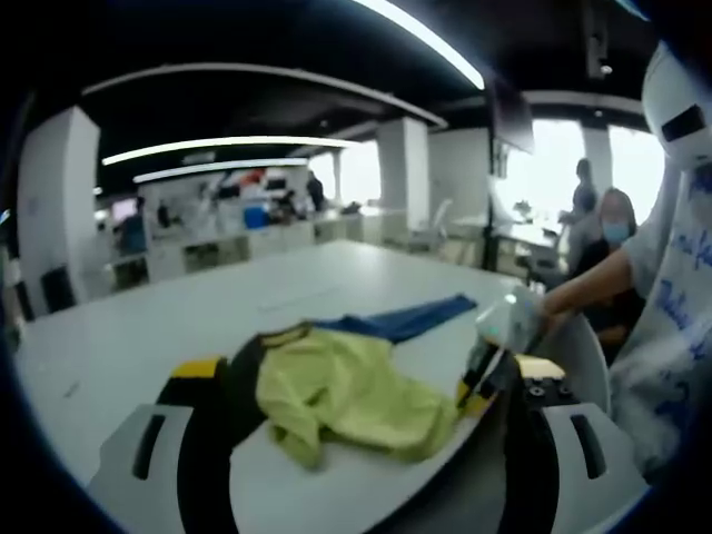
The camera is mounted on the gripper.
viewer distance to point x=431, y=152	5.24 m
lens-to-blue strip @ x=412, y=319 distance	0.55 m
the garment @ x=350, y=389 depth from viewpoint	0.34 m
